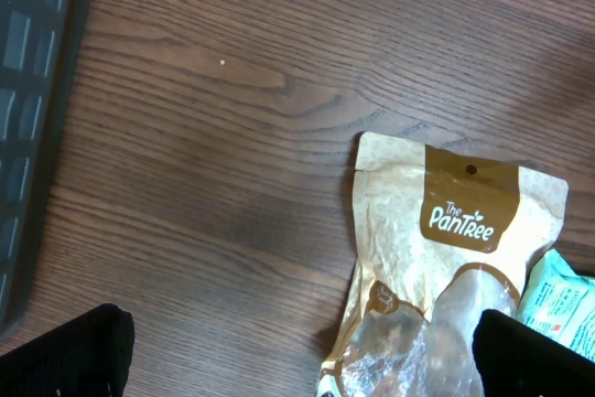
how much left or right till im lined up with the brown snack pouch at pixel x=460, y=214 Right by 0.103 m
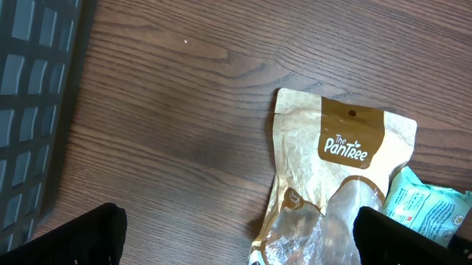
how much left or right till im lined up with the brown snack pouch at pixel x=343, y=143 Right by 0.101 m
